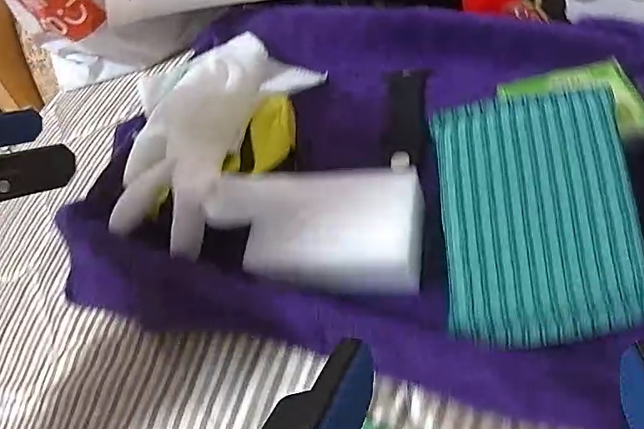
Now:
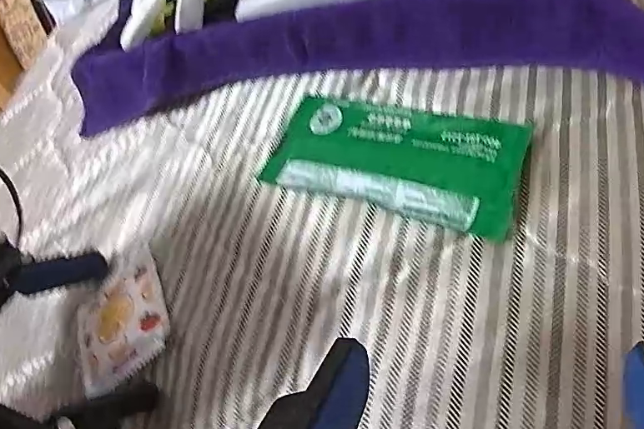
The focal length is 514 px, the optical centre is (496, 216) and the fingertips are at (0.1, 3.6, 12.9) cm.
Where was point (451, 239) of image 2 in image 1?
out of view
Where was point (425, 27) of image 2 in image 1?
[473, 365]
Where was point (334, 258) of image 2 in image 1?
out of view
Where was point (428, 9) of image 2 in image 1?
[479, 352]
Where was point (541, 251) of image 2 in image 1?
out of view
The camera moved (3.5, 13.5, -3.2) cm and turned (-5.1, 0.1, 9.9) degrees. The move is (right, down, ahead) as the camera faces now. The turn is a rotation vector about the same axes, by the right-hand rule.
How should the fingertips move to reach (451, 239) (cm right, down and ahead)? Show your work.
Same point in image 1: out of view, so can't triangulate
Depth by eye ≈ 19.9 cm
Right of the camera = (x - centre x) * depth / focal length = (451 - 496) * 19.9 / 514 = -1.7 cm
Down from the camera = (y - centre y) * depth / focal length = (239 - 216) * 19.9 / 514 = 0.9 cm
Offset = (right, down, depth) - fingertips = (-1.7, 0.9, 19.9) - (0.1, 3.6, 12.9) = (-1.8, -2.7, 7.0) cm
Between the fingers? no
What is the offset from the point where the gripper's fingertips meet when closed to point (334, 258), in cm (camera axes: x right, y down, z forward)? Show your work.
Same point in image 1: out of view, so can't triangulate
Depth by eye ≈ 20.2 cm
Right of the camera ≈ -6.6 cm
Down from the camera ≈ 1.7 cm
Offset = (right, down, depth) - fingertips = (-6.6, 1.7, 20.2) - (0.1, 3.6, 12.9) = (-6.7, -1.9, 7.3) cm
Between the fingers? no
